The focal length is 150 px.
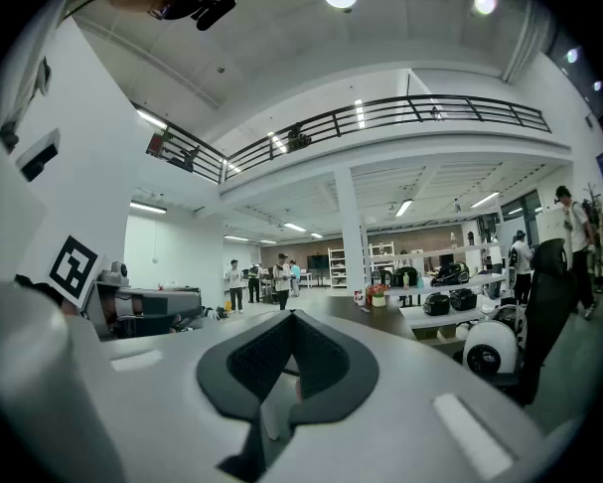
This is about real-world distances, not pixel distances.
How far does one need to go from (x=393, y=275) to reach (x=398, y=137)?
5.552 ft

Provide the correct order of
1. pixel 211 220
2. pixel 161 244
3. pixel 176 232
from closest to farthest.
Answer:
pixel 161 244 < pixel 176 232 < pixel 211 220

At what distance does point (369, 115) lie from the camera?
1.803m

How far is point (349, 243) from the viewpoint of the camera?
1.666m

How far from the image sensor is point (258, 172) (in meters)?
2.107

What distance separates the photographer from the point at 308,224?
16.559 feet

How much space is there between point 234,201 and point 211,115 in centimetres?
235.3

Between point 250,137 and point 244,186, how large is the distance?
10.853 ft

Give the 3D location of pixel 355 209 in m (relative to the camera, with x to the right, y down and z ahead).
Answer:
(0.617, -0.371, 1.660)

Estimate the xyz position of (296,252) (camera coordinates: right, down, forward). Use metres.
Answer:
(-0.194, 0.447, 5.840)

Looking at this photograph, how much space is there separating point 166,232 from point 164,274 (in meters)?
0.911

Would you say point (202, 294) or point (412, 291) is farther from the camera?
point (202, 294)

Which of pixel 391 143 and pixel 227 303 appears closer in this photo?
pixel 391 143

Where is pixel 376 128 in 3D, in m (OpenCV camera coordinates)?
(0.905, -1.359, 1.466)

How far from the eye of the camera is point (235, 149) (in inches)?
171.90

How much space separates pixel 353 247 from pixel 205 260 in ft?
11.687

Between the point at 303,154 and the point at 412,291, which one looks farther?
the point at 303,154

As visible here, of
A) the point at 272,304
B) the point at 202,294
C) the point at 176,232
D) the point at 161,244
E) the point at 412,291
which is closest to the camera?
the point at 412,291

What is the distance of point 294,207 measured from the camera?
355.8 centimetres

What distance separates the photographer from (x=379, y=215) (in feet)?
12.265

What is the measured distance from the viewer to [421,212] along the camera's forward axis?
4.010 meters

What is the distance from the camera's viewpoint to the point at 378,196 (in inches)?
121.35

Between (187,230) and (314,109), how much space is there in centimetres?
474.7
